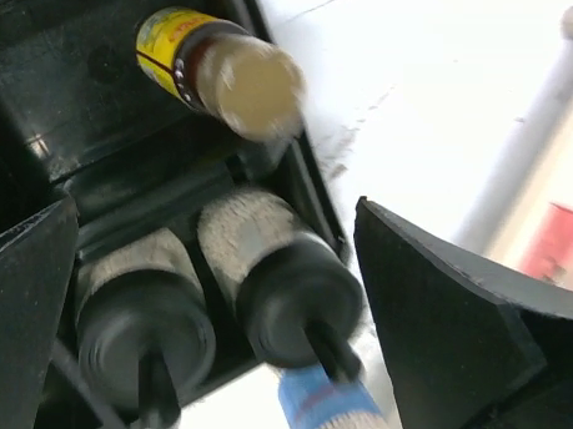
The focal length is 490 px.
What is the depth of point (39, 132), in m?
0.283
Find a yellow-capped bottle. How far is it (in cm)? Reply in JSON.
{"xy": [226, 76], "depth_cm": 14.2}
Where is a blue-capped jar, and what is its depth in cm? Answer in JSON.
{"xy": [330, 408], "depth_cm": 30.5}
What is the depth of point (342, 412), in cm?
30.0
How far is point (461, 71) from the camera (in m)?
0.343
